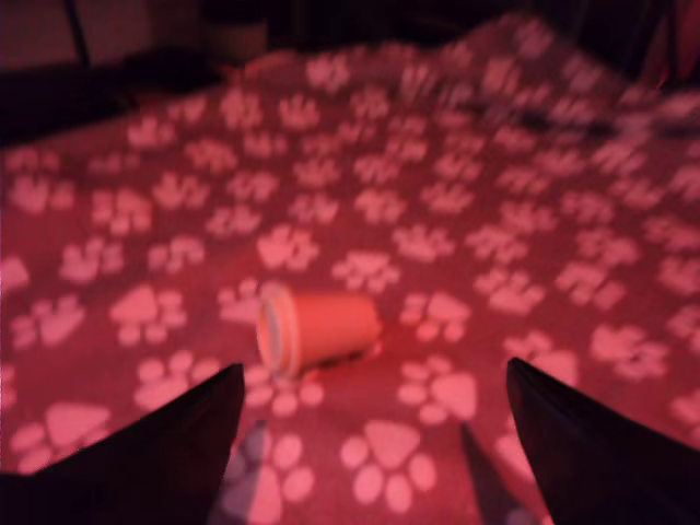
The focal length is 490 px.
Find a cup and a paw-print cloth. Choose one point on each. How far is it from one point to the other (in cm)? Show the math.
Cup: pixel (304, 330), depth ≈ 18.2 cm
Paw-print cloth: pixel (485, 181), depth ≈ 32.8 cm
Difference across the image ≈ 13.3 cm
Depth difference = 32.8 − 18.2 = 14.6 cm
Straight-line distance = √(difference across the image² + depth difference²) = √(13.3² + 14.6²) = 19.7 cm
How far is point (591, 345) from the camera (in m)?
0.218
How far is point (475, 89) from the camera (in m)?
0.419
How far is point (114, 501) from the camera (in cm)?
7.5
